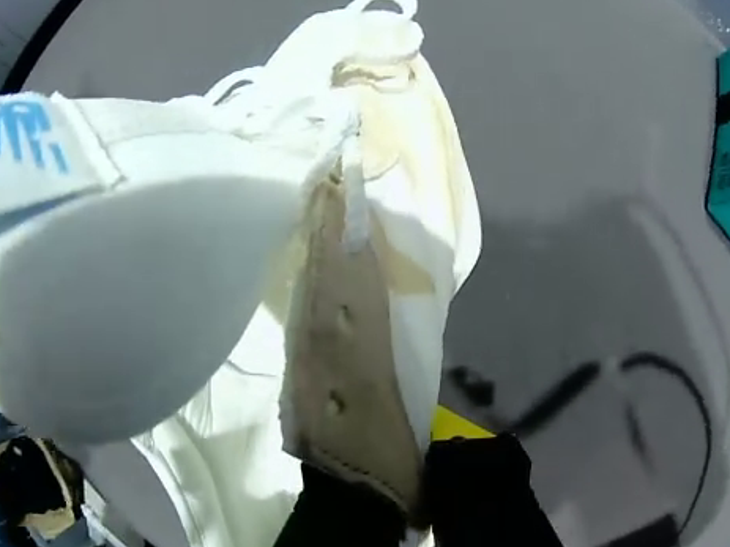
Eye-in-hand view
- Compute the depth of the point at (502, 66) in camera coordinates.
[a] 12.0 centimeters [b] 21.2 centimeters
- b
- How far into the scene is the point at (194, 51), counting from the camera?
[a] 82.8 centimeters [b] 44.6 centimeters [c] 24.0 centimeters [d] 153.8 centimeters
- c
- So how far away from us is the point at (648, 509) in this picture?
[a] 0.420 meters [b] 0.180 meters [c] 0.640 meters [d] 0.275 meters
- b
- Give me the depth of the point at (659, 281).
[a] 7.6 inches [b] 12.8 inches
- a
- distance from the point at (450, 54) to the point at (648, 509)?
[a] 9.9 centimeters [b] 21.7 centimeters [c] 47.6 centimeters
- c
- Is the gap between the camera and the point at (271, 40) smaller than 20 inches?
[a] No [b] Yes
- b
